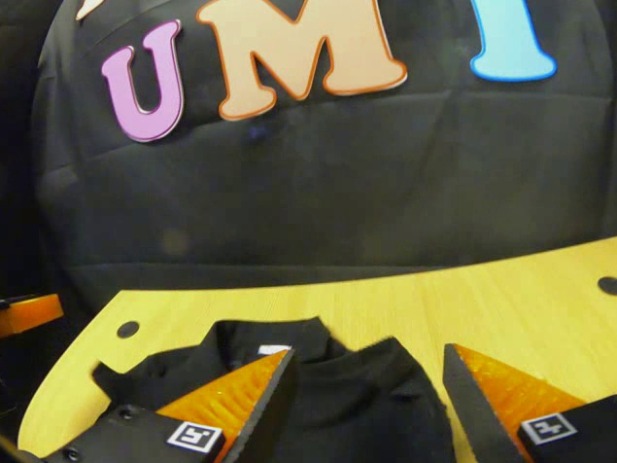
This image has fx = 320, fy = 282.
Quick one: depth of the black garment @ [336, 410]?
A. 0.281 m B. 0.134 m
A
Let me know the depth of the point at [339, 275].
A. 0.342 m B. 0.697 m
B
Where along the depth axis is the point at [257, 43], counting from the camera?
A. 0.325 m B. 0.511 m
B
